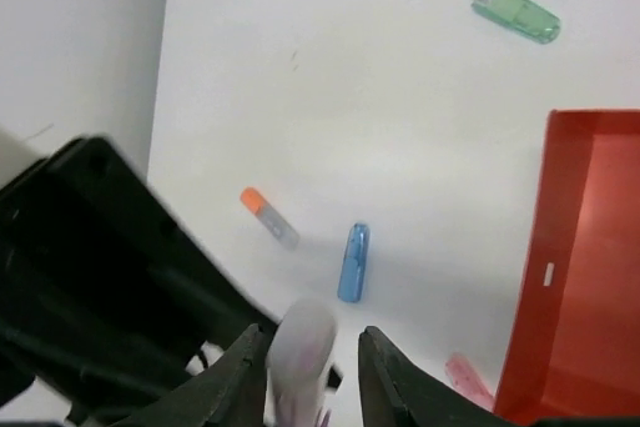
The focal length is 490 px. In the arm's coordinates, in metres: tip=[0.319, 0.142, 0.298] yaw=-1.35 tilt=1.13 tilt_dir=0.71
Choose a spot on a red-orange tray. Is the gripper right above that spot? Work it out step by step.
Red-orange tray: at (610, 340)
Going straight down, the gripper lands at: (569, 311)
Gap right in the picture ≈ 0.024 m
Gap up in the picture ≈ -0.018 m
Picture right, in the arm's axes = (cos(yaw), sin(yaw)) = (cos(-1.35), sin(-1.35)) = (0.219, -0.976)
Picture up, in the arm's axes = (-sin(yaw), cos(yaw)) = (0.976, 0.219)
Move = gap right · picture right + gap up · picture up = 0.024 · (0.219, -0.976) + (-0.018) · (0.976, 0.219) = (-0.012, -0.027) m
Target = tip + move = (0.319, 0.142) + (-0.012, -0.027) = (0.307, 0.115) m
Distance to move = √((-0.012)² + (-0.027)²) = 0.030 m
Lined up (within 0.02 m)? 0.030 ≥ 0.02, so no
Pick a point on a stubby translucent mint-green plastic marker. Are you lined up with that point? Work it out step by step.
Stubby translucent mint-green plastic marker: at (497, 3)
Going straight down, the gripper lands at: (569, 311)
Gap right in the picture ≈ -0.066 m
Gap up in the picture ≈ 0.261 m
Picture right, in the arm's axes = (cos(yaw), sin(yaw)) = (cos(-1.35), sin(-1.35)) = (0.219, -0.976)
Picture up, in the arm's axes = (-sin(yaw), cos(yaw)) = (0.976, 0.219)
Move = gap right · picture right + gap up · picture up = -0.066 · (0.219, -0.976) + 0.261 · (0.976, 0.219) = (0.240, 0.122) m
Target = tip + move = (0.319, 0.142) + (0.240, 0.122) = (0.559, 0.264) m
Distance to move = √(0.240² + 0.122²) = 0.269 m
Lined up (within 0.02 m)? 0.269 ≥ 0.02, so no
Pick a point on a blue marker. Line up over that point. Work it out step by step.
Blue marker: at (353, 271)
Going straight down, the gripper lands at: (569, 311)
Gap right in the picture ≈ -0.235 m
Gap up in the picture ≈ 0.035 m
Picture right, in the arm's axes = (cos(yaw), sin(yaw)) = (cos(-1.35), sin(-1.35)) = (0.219, -0.976)
Picture up, in the arm's axes = (-sin(yaw), cos(yaw)) = (0.976, 0.219)
Move = gap right · picture right + gap up · picture up = -0.235 · (0.219, -0.976) + 0.035 · (0.976, 0.219) = (-0.017, 0.237) m
Target = tip + move = (0.319, 0.142) + (-0.017, 0.237) = (0.302, 0.379) m
Distance to move = √((-0.017)² + 0.237²) = 0.238 m
Already lined up (within 0.02 m)? 0.238 ≥ 0.02, so no
